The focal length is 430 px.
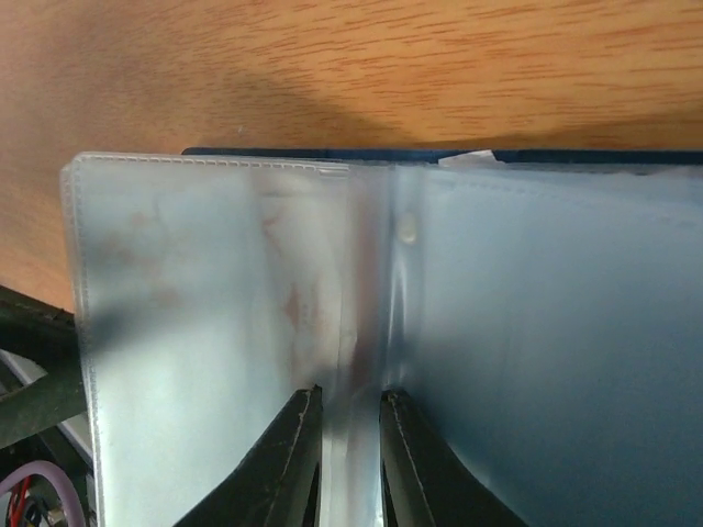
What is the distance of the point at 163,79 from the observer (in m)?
0.142

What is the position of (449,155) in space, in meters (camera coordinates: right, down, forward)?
(0.019, -0.020, 0.082)

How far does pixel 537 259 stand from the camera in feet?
0.235

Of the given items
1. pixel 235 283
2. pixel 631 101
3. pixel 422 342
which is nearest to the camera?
pixel 631 101

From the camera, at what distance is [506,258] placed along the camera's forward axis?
0.245 feet

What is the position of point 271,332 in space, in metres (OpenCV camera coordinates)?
(-0.020, 0.019, 0.113)

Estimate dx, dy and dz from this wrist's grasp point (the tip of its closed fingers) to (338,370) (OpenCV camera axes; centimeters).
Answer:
(-0.3, -0.8, 0.4)

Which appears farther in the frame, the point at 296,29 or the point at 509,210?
the point at 296,29

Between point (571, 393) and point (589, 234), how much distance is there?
0.027m

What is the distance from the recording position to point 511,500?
8.2cm

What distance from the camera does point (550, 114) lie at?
2.77 inches

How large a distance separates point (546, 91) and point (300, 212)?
5.5cm

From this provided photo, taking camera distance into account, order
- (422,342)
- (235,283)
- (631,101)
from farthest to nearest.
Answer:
(235,283) → (422,342) → (631,101)

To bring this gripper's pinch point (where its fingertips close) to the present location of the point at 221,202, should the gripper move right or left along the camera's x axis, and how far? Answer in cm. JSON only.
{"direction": "left", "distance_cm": 3.5}

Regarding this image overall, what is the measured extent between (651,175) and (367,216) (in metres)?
0.049

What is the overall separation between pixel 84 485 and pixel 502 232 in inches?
11.20

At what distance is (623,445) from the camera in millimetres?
68

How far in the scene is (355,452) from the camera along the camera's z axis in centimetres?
10.1

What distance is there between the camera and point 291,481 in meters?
0.065

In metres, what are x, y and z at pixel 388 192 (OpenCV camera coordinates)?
(0.008, -0.014, 0.086)

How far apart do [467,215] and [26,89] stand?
255 millimetres

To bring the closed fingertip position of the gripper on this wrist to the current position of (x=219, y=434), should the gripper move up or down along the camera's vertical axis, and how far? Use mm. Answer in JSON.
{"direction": "down", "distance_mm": 19}

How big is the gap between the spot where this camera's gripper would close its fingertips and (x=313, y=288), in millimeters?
29

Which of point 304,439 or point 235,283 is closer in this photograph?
point 304,439

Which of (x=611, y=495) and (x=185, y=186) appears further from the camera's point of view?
(x=185, y=186)

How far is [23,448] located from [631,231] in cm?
35.3

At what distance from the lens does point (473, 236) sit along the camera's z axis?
7.8 centimetres
